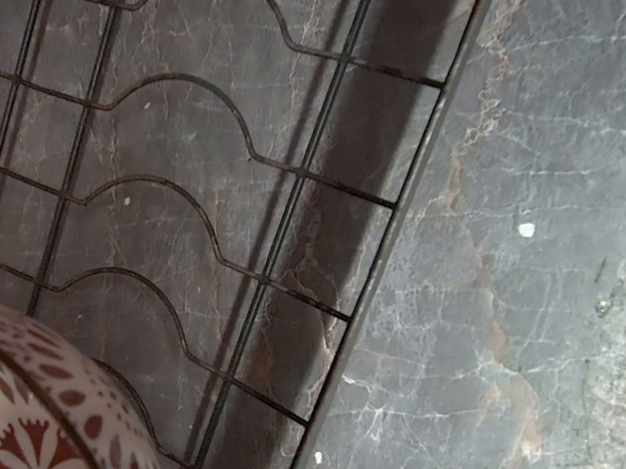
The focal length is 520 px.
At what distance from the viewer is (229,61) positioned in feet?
0.707

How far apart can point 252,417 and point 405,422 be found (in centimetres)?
5.6

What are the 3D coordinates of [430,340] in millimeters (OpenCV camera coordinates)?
(39, 36, 197)

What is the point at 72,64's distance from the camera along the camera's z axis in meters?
0.225

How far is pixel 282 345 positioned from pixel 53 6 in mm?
176

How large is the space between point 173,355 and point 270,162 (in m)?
0.083

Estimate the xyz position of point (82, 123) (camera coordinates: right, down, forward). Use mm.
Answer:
(-101, -47, 221)

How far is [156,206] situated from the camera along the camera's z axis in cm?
21.4

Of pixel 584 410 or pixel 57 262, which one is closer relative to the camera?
pixel 584 410

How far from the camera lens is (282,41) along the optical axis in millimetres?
213

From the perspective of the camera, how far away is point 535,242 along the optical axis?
0.645ft

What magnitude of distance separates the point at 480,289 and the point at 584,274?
0.029 metres

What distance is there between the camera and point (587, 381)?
0.625ft

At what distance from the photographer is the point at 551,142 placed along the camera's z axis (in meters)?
0.199

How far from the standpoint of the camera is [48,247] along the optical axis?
0.218 m

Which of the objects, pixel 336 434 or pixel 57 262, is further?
pixel 57 262

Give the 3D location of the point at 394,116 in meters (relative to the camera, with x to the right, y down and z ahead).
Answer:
(0.025, -0.037, 0.205)

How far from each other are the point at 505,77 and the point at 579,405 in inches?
4.02

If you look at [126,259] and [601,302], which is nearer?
[601,302]

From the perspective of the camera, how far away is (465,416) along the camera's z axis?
0.193 m
